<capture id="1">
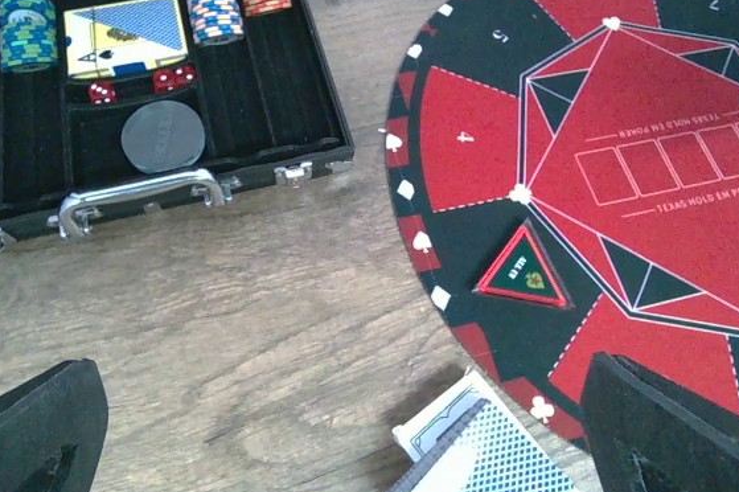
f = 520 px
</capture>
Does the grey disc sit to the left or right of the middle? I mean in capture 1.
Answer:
Left
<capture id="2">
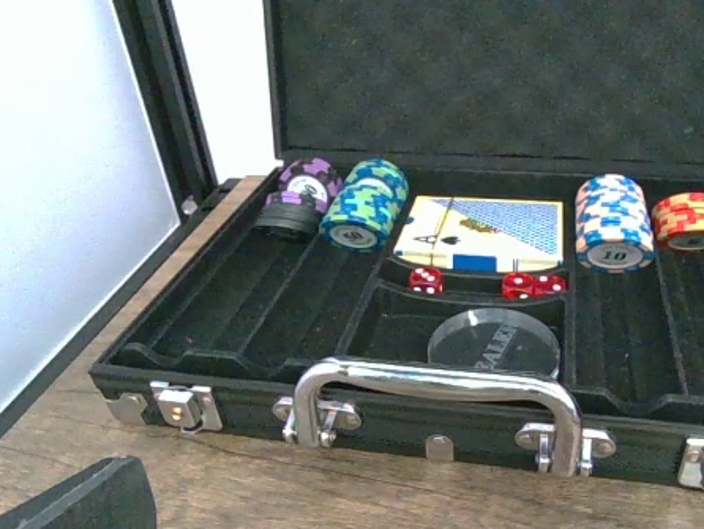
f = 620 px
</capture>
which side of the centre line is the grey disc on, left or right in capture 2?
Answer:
Right
